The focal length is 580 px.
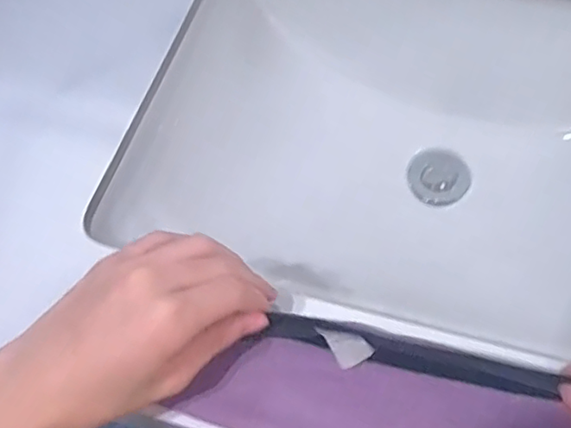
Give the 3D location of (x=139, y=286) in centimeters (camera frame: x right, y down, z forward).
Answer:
(-6.7, 3.4, 27.6)

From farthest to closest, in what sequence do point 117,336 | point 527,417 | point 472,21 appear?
point 472,21 → point 527,417 → point 117,336

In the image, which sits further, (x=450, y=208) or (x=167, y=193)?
(x=450, y=208)

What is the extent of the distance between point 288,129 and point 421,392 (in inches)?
11.62

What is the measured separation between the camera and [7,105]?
436mm

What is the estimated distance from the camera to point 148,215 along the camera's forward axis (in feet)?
1.504

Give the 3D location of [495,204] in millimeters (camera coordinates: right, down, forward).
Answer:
(201, -9, 539)

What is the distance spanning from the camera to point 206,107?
1.631 feet

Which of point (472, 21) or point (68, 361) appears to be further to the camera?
point (472, 21)

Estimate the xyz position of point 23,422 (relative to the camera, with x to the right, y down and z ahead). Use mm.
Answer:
(-117, 95, 267)

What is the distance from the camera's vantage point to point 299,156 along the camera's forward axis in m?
0.546

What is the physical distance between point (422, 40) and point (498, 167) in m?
0.140

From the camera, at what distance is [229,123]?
512 mm

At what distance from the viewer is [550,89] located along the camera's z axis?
1.723 ft

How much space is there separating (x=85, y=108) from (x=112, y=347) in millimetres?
239

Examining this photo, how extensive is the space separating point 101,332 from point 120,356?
0.015 metres

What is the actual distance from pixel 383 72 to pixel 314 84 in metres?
0.069

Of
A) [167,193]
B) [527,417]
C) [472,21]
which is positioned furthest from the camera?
[472,21]

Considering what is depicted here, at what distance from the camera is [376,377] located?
321 mm

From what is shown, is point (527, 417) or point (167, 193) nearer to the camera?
point (527, 417)

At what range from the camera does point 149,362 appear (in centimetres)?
27.2

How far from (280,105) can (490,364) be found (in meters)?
0.310

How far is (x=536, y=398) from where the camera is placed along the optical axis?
11.75 inches
